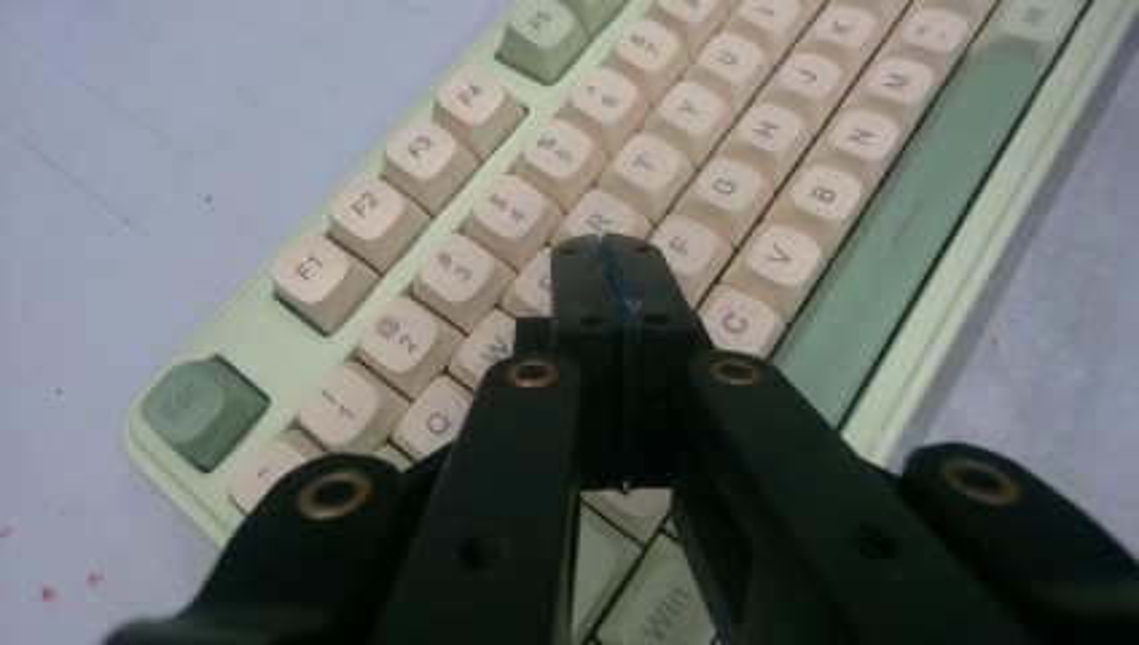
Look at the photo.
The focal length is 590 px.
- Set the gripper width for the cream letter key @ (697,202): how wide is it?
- 16 mm
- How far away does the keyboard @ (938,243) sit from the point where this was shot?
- 127 mm
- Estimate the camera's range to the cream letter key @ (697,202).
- 133 mm
